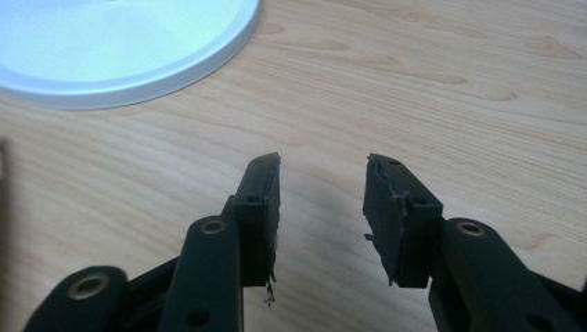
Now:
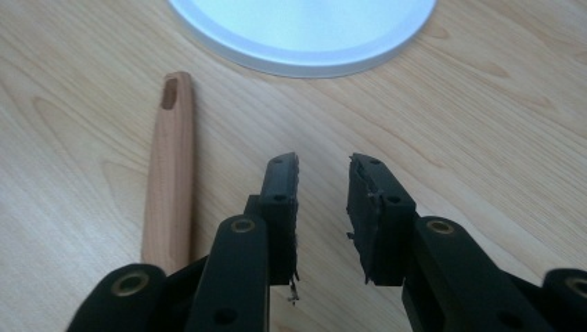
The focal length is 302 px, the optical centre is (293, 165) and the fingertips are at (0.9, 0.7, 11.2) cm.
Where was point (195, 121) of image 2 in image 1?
[7, 179]
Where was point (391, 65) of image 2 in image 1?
[229, 68]
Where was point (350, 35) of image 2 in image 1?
[176, 49]
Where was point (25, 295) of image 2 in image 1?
out of view
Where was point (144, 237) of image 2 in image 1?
out of view
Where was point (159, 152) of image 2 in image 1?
out of view
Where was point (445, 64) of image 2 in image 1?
[284, 53]
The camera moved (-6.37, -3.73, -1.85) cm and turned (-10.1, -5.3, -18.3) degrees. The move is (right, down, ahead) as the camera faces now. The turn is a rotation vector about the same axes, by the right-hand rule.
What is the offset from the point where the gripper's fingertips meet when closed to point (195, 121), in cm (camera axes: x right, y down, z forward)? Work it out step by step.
Same point in image 1: (7, 179)
Lens distortion: small
Without the rotation = (7, 179) rotated by (10.1, 5.3, 18.3) degrees = (65, 45)
Shift in x = 65 - 195 = -130 px
Pixels from centre = 65 - 293 = -228 px
Depth = (focal length * move right - pixels from centre * move ahead) / shift = (302 * (-6.37) - (-228) * (-1.85)) / (-130) = (-1923.74 - 421.8) / (-130) = -2345.54 / (-130) = 18.0 cm
Right of the camera = (x - centre x) * depth / focal length = (195 - 293) * 18.0 / 302 = -5.8 cm
Down from the camera = (y - centre y) * depth / focal length = (121 - 165) * 18.0 / 302 = -2.6 cm
Offset = (right, down, depth) - fingertips = (-5.8, -2.6, 18.0) - (0.9, 0.7, 11.2) = (-6.7, -3.3, 6.8) cm
Between the fingers? no
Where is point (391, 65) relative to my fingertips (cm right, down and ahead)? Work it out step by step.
Same point in image 1: (229, 68)
Lens distortion: small
Without the rotation = (229, 68) rotated by (10.1, 5.3, 18.3) degrees = (298, -5)
Shift in x = 298 - 391 = -93 px
Pixels from centre = 298 - 293 = 5 px
Depth = (focal length * move right - pixels from centre * move ahead) / shift = (302 * (-6.37) - 5 * (-1.85)) / (-93) = (-1923.74 - (-9.25)) / (-93) = -1914.49 / (-93) = 20.6 cm
Right of the camera = (x - centre x) * depth / focal length = (391 - 293) * 20.6 / 302 = 6.7 cm
Down from the camera = (y - centre y) * depth / focal length = (65 - 165) * 20.6 / 302 = -6.8 cm
Offset = (right, down, depth) - fingertips = (6.7, -6.8, 20.6) - (0.9, 0.7, 11.2) = (5.8, -7.5, 9.4) cm
Between the fingers? no
